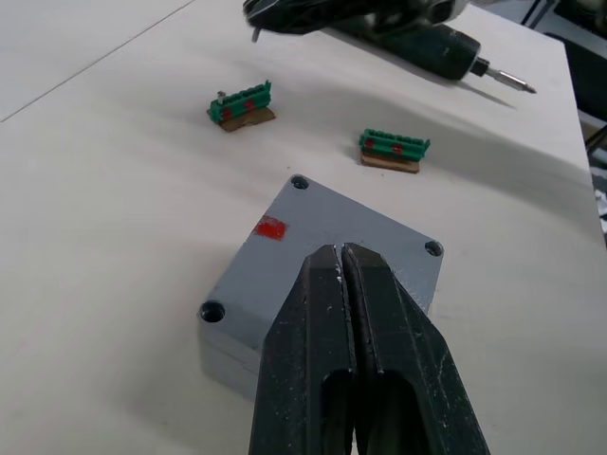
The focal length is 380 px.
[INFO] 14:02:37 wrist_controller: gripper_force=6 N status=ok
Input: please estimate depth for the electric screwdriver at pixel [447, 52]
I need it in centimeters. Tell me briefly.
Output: Somewhere near 32.9 centimeters.
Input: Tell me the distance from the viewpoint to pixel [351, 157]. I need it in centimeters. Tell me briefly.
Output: 25.0 centimeters.
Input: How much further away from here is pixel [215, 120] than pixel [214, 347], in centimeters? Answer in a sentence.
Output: Pixel [215, 120] is 11.7 centimeters farther back.
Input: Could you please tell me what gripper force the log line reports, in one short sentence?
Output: The reported gripper force is 6 N.
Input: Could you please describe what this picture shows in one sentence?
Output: A black gripper is above a grey box with a red mark on a pale table, with two green holders on brown bases and an electric screwdriver further back.
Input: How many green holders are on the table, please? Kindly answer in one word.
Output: Two
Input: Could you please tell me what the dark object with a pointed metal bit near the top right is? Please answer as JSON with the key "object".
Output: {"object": "electric screwdriver"}
